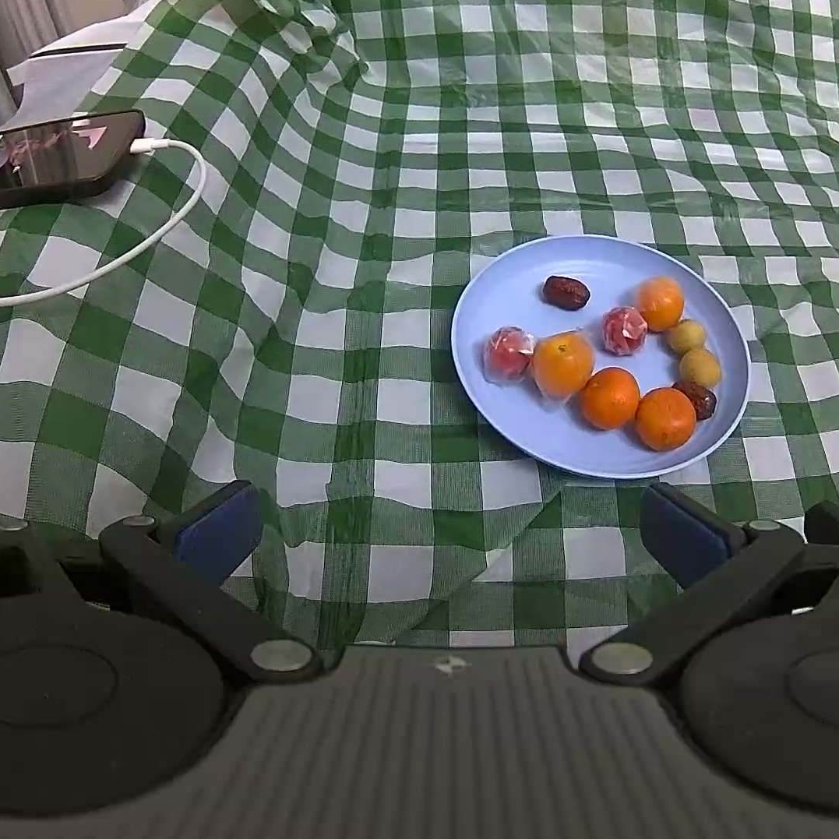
If the image were mistakenly rotated a full 360 degrees, which side of centre would the black phone land on, right or left? left
Would the black phone have to shift right in the image to move horizontally toward the orange located at (x=608, y=397)? yes
If the image centre were the origin and the x-axis pointed left, would the orange located at (x=608, y=397)'s x value be positive or negative? negative
If you wanted to hide one of these under the other, which would go on top, the orange located at (x=608, y=397) or the light blue plate located at (x=504, y=295)? the light blue plate
